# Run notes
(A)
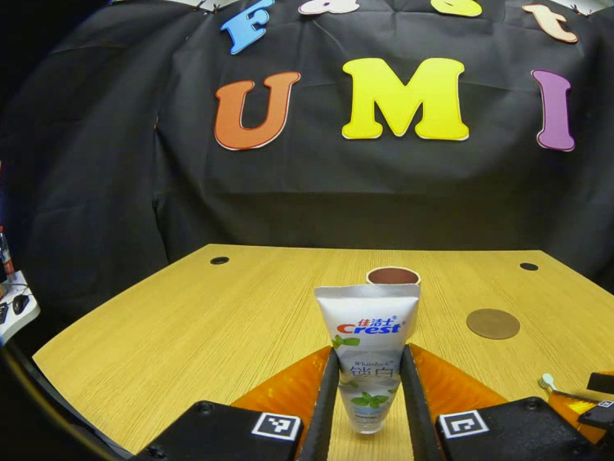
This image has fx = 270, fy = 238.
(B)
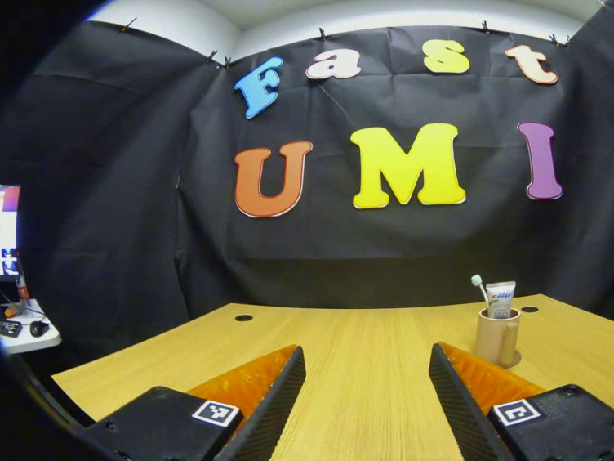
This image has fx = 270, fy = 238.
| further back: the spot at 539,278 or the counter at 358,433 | the spot at 539,278 |
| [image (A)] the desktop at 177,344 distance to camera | 34.0 cm |
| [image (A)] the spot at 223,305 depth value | 45.6 cm |
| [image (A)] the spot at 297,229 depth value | 73.5 cm |
